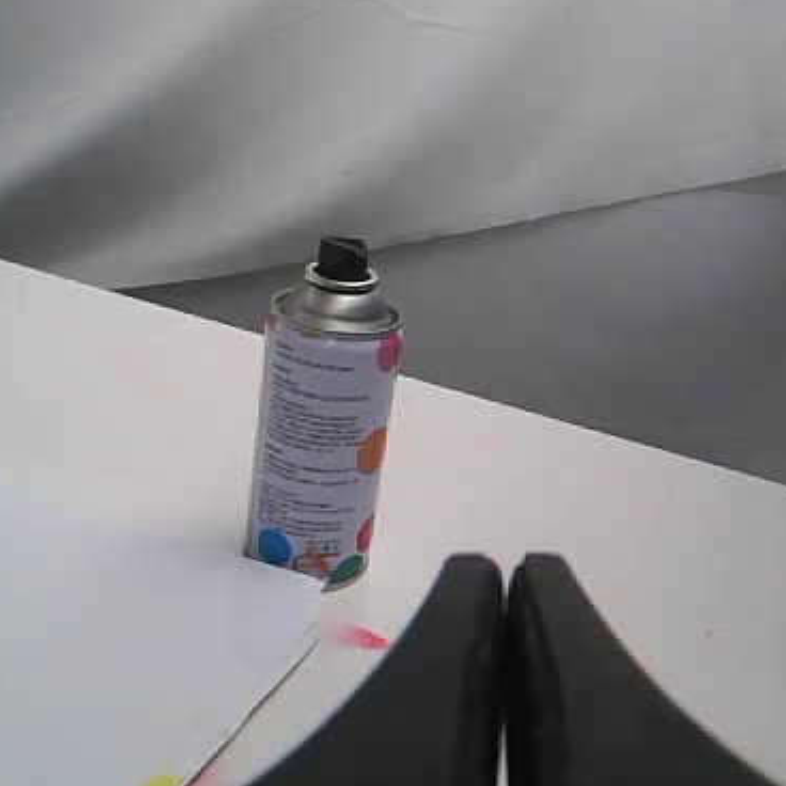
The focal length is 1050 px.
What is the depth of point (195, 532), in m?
0.522
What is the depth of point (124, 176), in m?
1.066
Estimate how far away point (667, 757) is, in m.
0.075
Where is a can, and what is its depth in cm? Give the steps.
Position in the image: (323, 441)
Edges: (311, 576), (343, 238)
Size in pixels = sqrt((343 - 311)^2 + (576 - 238)^2) = 340 px
True size ≈ 15.6 cm
Depth = focal length * true size / size in pixels = 1050 * 15.6 / 340 = 48.2 cm
